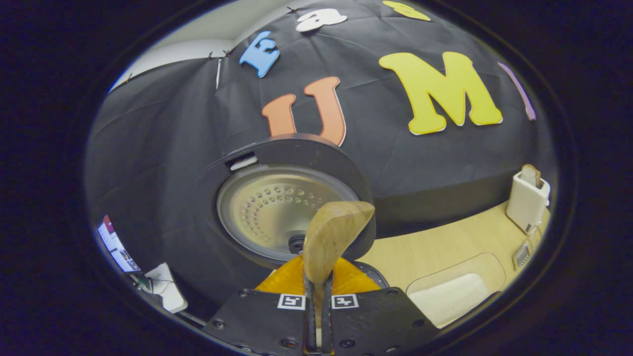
How far from the camera would you say the raised lid seen at [282, 198] is, in centimetres? Number only. -> 14.5
Which one is farther, camera-wise: point [217, 125] or point [370, 99]? -> point [217, 125]
what depth is point [377, 74] at
[centimetres] Number only. -> 34.8
How far off is point [279, 216] from whoever took this picture, in centimetres? Number only. -> 15.9
nearer the camera? point [401, 242] or point [264, 290] -> point [264, 290]
